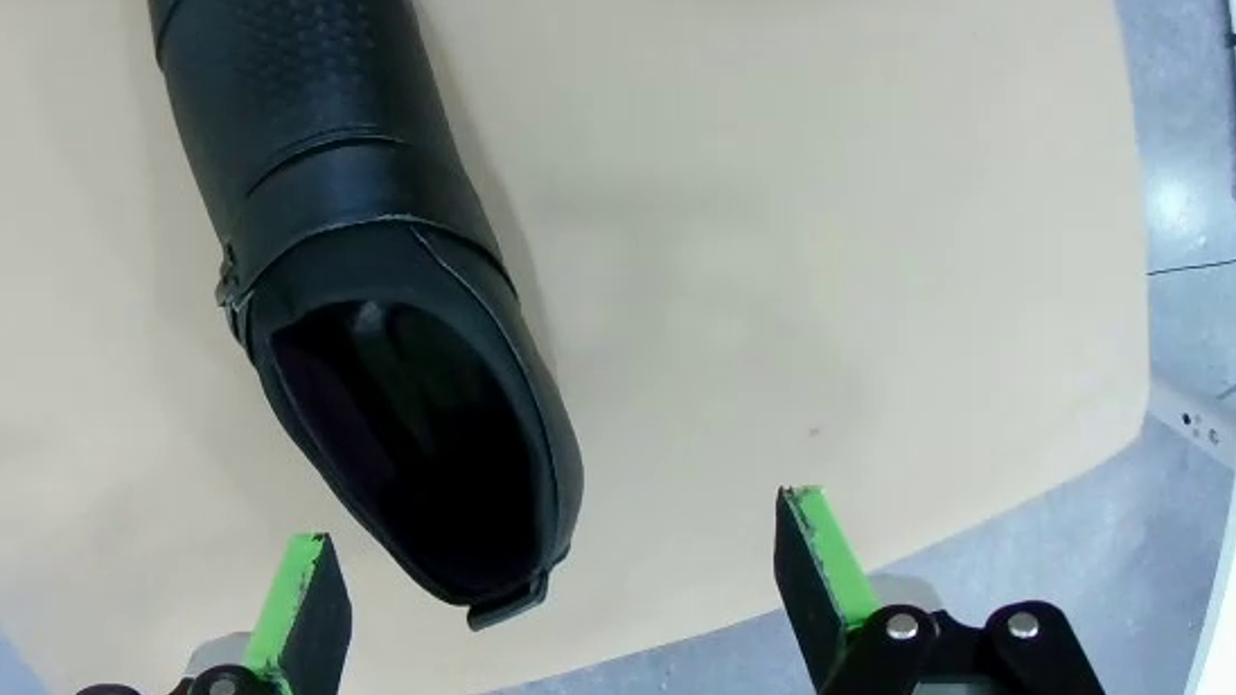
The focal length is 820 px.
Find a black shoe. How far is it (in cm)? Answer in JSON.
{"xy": [368, 298], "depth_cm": 18.6}
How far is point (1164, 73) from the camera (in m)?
1.177
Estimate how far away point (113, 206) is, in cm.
27.9
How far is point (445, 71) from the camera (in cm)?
27.3
